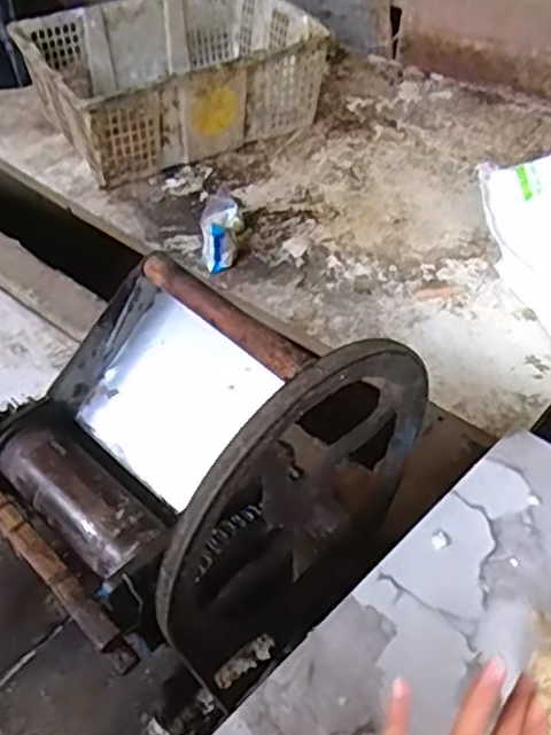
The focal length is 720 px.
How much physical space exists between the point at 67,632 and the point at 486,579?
416 mm

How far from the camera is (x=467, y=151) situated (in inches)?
50.84

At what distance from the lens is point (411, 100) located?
142.5 cm

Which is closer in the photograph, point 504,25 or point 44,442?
point 44,442

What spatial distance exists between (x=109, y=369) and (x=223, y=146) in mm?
817

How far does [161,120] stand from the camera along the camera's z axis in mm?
1176

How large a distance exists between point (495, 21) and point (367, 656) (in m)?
1.32

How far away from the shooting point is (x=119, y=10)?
1.39 metres

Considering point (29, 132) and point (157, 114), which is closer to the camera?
point (157, 114)

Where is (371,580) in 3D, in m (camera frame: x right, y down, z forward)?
(0.063, 0.141, 0.475)

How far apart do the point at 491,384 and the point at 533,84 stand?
0.81 meters

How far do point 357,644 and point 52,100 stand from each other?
116.8 centimetres

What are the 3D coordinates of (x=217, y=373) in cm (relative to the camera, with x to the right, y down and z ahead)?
(-4.9, 0.5, 60.6)

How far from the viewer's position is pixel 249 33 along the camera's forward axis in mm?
1482

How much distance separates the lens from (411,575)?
477mm

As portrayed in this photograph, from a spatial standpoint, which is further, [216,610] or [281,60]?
[281,60]

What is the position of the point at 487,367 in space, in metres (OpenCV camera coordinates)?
(0.264, 0.001, 0.917)

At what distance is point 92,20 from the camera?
1.34 meters

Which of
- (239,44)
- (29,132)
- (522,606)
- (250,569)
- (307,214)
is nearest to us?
(522,606)

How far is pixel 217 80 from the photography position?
118.9cm

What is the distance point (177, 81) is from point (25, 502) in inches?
32.12

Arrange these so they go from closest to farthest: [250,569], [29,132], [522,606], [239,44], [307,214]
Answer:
[522,606], [250,569], [307,214], [29,132], [239,44]

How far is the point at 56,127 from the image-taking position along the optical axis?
1.34 metres
